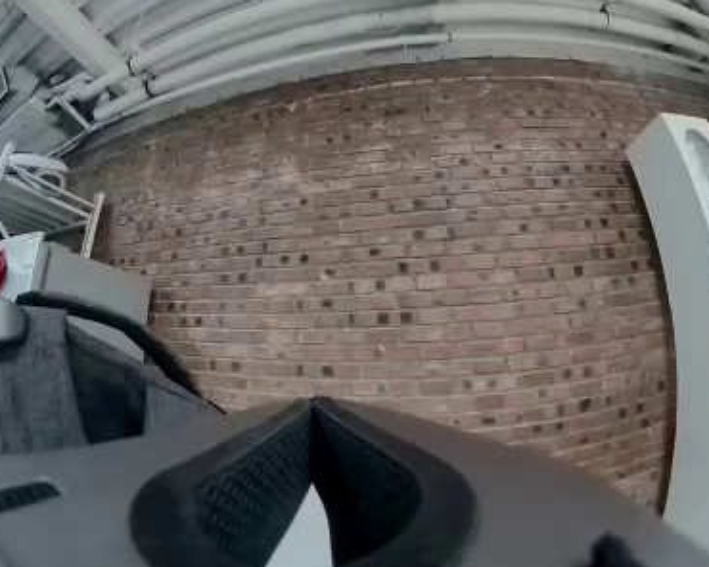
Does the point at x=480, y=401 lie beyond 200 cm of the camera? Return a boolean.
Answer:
false
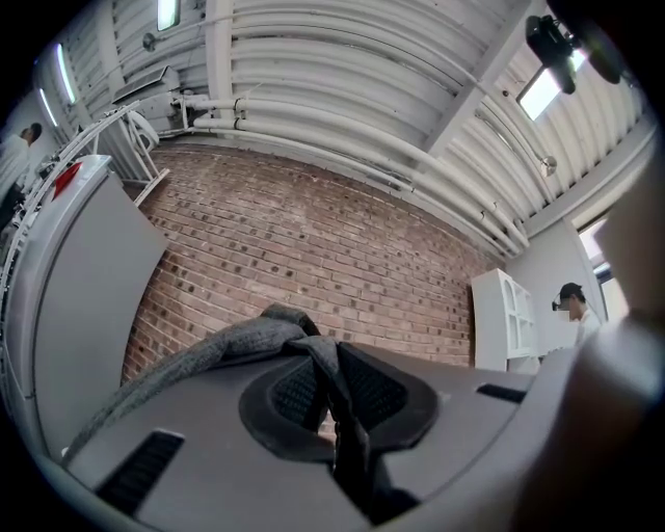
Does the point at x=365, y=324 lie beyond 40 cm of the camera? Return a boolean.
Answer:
true
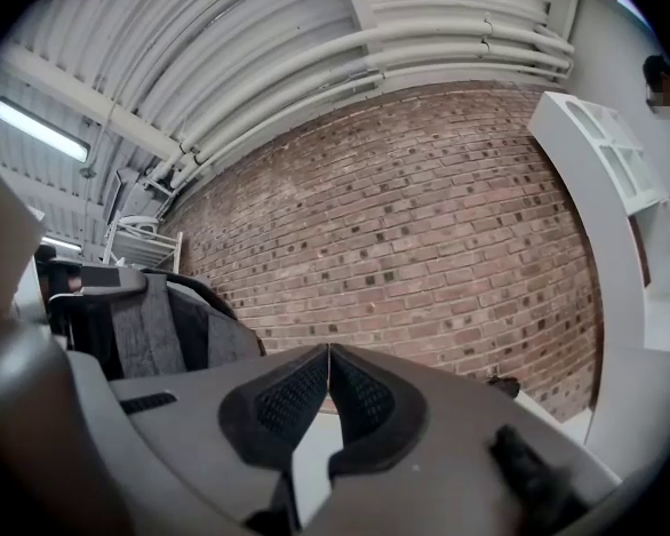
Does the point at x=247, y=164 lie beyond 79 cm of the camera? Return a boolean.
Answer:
true
